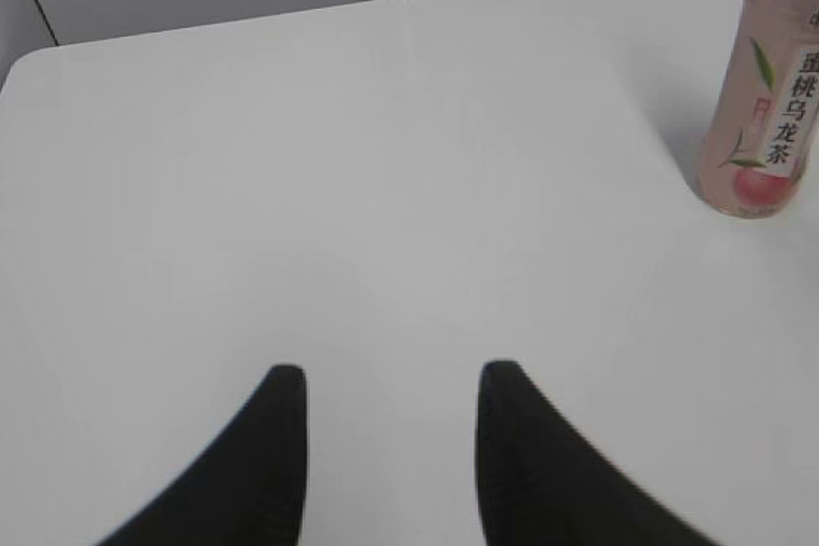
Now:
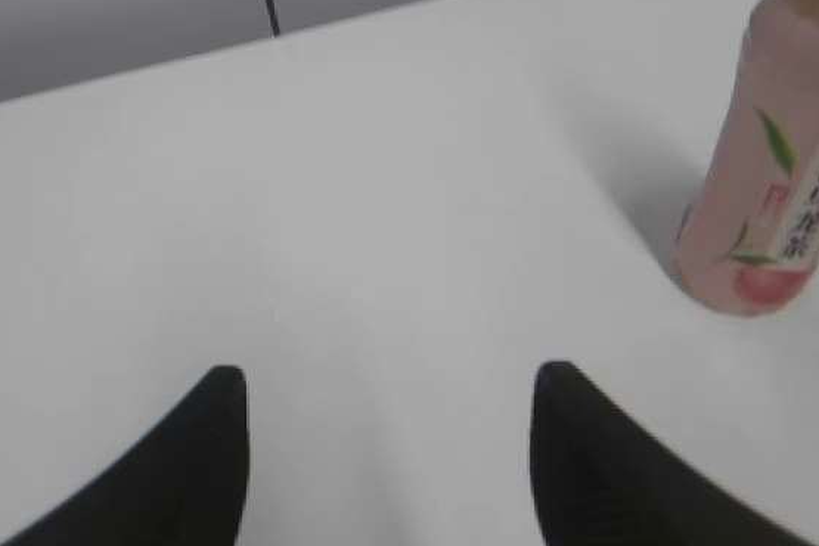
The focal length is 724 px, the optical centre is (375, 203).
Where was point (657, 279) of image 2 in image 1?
[677, 186]
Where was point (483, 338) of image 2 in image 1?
[534, 211]
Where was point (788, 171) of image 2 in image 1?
[770, 86]
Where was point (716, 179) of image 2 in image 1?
[723, 97]
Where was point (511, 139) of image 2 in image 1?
[581, 83]
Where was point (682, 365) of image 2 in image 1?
[683, 241]
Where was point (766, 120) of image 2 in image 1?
[756, 46]
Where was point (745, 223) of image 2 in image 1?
[741, 131]
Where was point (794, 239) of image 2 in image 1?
[777, 147]
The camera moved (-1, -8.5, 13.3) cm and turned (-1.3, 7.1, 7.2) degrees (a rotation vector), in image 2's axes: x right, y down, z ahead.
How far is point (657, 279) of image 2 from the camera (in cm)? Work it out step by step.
Same point in image 1: (677, 186)
Lens distortion: small
Without the rotation = (677, 186) rotated by (1.3, -7.1, -7.2) degrees = (572, 140)
Disparity in y = 140 − 279 = -139 px
Pixels from centre = 140 − 203 = -63 px
Depth = (focal length × move down − pixels from centre × move ahead) ÷ disparity = (724 × (-8.5) − (-63) × 13.3) ÷ (-139) = (-6154 − (-837.9)) ÷ (-139) = -5316.1 ÷ (-139) = 38.2 cm
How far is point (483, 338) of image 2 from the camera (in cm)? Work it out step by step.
Same point in image 1: (534, 211)
Lens distortion: small
Without the rotation = (534, 211) rotated by (1.3, -7.1, -7.2) degrees = (441, 181)
Disparity in y = 181 − 338 = -157 px
Pixels from centre = 181 − 203 = -22 px
Depth = (focal length × move down − pixels from centre × move ahead) ÷ disparity = (724 × (-8.5) − (-22) × 13.3) ÷ (-157) = (-6154 − (-292.6)) ÷ (-157) = -5861.4 ÷ (-157) = 37.3 cm
